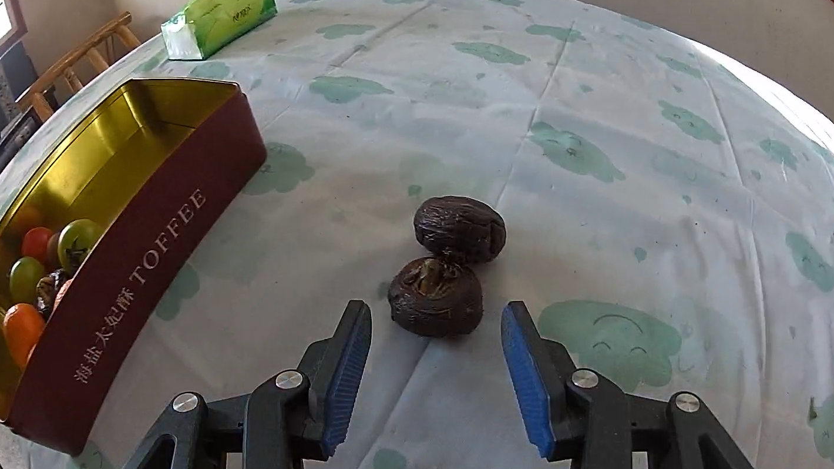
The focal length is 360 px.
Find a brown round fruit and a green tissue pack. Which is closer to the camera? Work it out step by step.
Brown round fruit: at (436, 297), depth ≈ 12.8 cm
Green tissue pack: at (236, 0), depth ≈ 33.0 cm
Depths: 12.8 < 33.0
Closer: brown round fruit
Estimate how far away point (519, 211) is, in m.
0.180
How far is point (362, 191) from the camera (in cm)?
18.9
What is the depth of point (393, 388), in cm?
12.5
